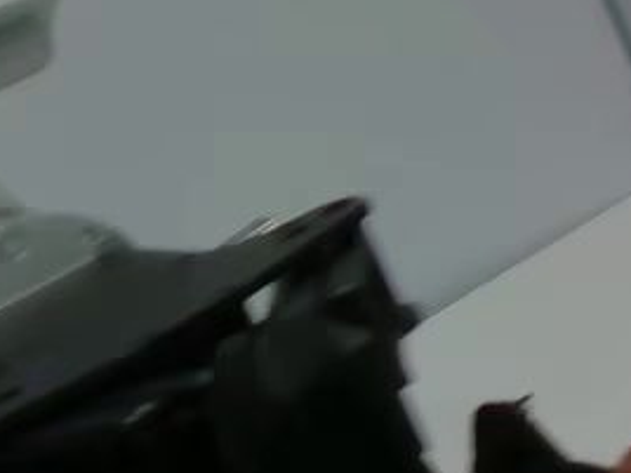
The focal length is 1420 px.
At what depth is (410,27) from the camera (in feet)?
2.823

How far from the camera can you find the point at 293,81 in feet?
2.778

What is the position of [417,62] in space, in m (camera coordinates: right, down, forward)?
(0.062, -0.106, 0.867)

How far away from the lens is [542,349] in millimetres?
778

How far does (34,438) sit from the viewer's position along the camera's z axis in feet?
0.889

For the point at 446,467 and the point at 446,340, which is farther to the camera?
the point at 446,340

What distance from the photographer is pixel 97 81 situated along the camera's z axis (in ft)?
2.667

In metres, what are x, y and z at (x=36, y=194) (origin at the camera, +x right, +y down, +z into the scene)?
(-0.162, -0.024, 0.818)

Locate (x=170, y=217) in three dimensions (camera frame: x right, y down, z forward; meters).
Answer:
(-0.086, -0.011, 0.844)

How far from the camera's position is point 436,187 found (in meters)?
0.887

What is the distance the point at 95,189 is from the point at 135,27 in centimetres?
9.8

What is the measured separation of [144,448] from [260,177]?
59.2 centimetres

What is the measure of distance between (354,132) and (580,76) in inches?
5.90

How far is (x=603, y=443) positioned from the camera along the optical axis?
2.207 ft

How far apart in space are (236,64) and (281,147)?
0.057 metres

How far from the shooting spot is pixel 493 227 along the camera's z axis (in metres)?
0.903

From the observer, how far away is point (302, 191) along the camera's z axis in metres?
0.863

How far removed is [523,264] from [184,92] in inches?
9.31

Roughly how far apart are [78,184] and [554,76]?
0.303m
